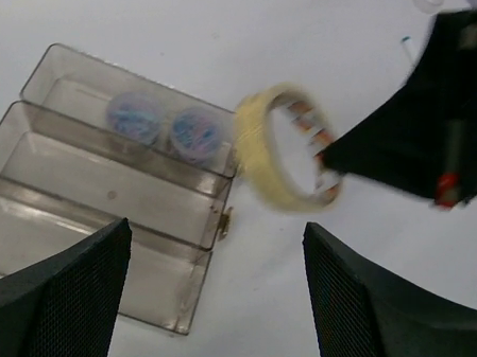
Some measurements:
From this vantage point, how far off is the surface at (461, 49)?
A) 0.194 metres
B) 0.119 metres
A)
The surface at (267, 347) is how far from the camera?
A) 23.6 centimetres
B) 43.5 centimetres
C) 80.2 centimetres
B)
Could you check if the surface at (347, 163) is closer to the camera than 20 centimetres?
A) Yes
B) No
B)
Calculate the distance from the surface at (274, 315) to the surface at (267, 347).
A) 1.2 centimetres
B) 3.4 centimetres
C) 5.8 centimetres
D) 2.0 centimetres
B)
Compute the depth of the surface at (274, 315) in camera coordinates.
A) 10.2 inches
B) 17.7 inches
B)
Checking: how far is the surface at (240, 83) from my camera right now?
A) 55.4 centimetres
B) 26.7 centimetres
A)
